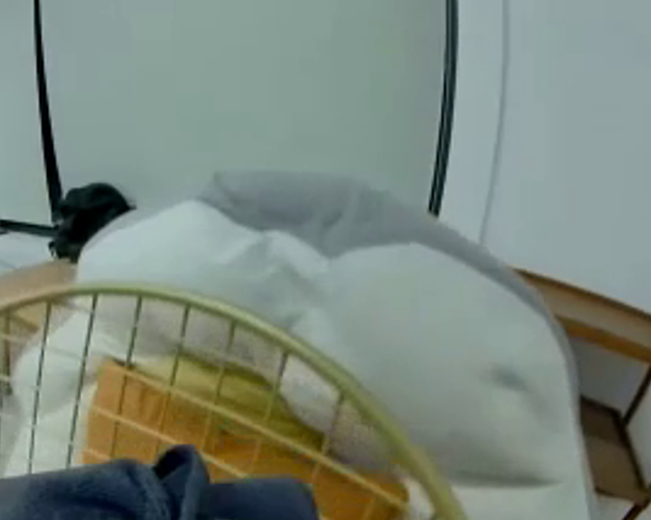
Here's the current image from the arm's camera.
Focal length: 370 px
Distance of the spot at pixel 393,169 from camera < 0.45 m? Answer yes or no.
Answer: No.
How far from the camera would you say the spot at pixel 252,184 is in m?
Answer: 0.390 m.
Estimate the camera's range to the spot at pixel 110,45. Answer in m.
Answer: 1.307 m.
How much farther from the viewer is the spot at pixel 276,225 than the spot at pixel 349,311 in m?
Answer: 0.054 m.
